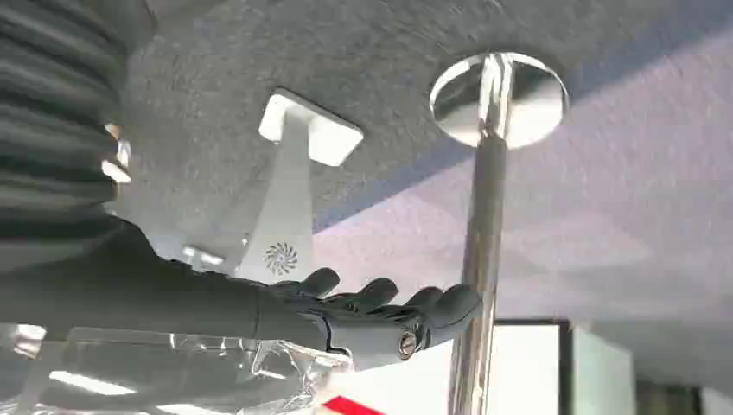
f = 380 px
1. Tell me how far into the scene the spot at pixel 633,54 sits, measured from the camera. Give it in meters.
0.838 meters
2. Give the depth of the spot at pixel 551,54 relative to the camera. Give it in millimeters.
891 millimeters
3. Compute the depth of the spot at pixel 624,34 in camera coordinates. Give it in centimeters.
80.5 centimeters
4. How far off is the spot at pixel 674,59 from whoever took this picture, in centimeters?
82.6 centimeters
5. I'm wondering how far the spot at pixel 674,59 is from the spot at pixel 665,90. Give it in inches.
3.6 inches
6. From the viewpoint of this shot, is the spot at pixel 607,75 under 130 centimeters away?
yes
